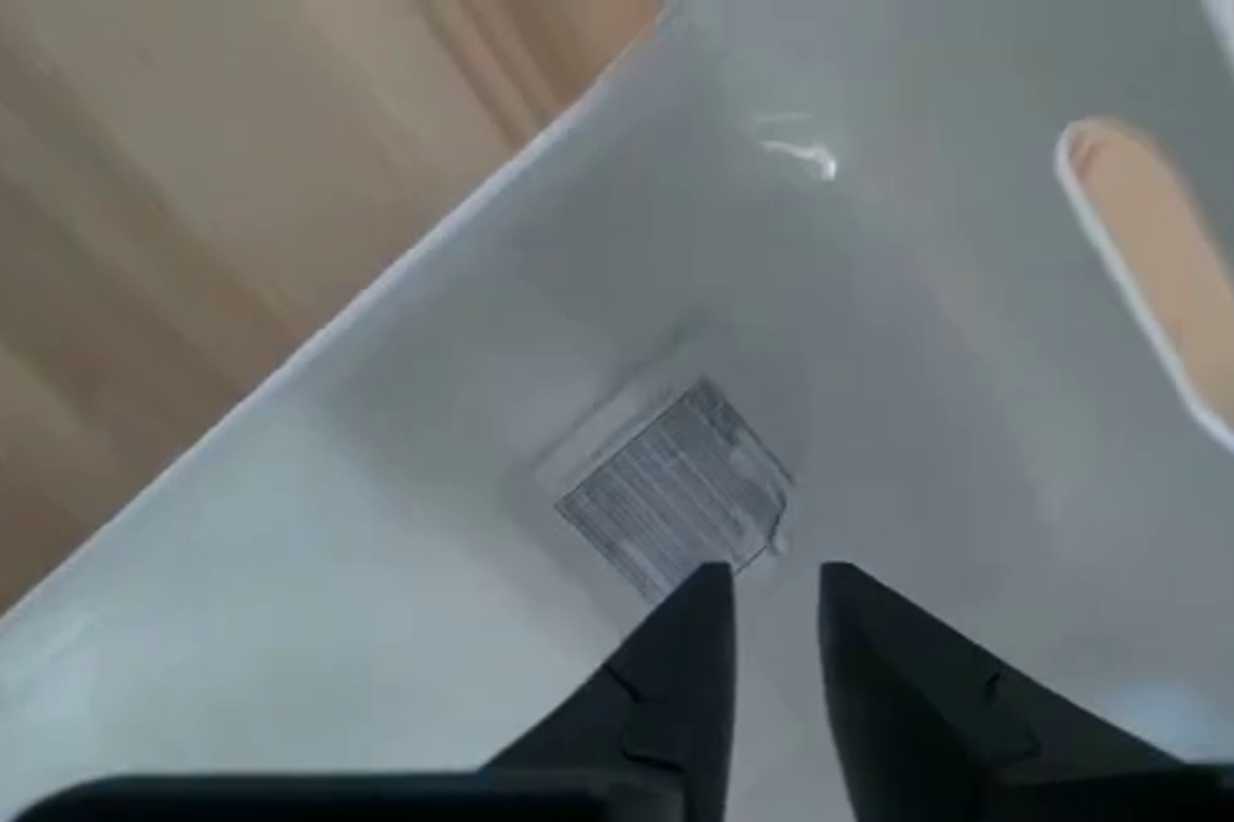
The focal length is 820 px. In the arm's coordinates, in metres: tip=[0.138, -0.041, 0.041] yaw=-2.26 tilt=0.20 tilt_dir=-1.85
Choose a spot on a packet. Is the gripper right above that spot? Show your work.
Packet: pixel (674, 483)
Where the gripper would land: (713, 476)
Offset right in the image ~ -0.008 m
Offset up in the image ~ -0.001 m
Image right, in the arm's axes = (cos(yaw), sin(yaw)) = (cos(-2.26), sin(-2.26)) = (-0.636, -0.772)
Image up, in the arm's axes = (-sin(yaw), cos(yaw)) = (0.772, -0.636)
Move = offset right * image right + offset up * image up = -0.008 * (-0.636, -0.772) + (-0.001) * (0.772, -0.636) = (0.004, 0.007) m
Goal = tip + move = (0.138, -0.041) + (0.004, 0.007) = (0.142, -0.034) m
Length of the move = sqrt(0.004**2 + 0.007**2) = 0.008 m
Lined up (within 0.02 m)? 0.008 < 0.02, so yes
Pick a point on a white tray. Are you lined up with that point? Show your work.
White tray: pixel (946, 504)
Where the gripper would land: (713, 476)
Offset right in the image ~ 0.052 m
Offset up in the image ~ -0.011 m
Image right, in the arm's axes = (cos(yaw), sin(yaw)) = (cos(-2.26), sin(-2.26)) = (-0.636, -0.772)
Image up, in the arm's axes = (-sin(yaw), cos(yaw)) = (0.772, -0.636)
Move = offset right * image right + offset up * image up = 0.052 * (-0.636, -0.772) + (-0.011) * (0.772, -0.636) = (-0.042, -0.033) m
Goal = tip + move = (0.138, -0.041) + (-0.042, -0.033) = (0.096, -0.074) m
Length of the move = sqrt((-0.042)**2 + (-0.033)**2) = 0.053 m
Lined up (within 0.02 m)? 0.053 >= 0.02, so no
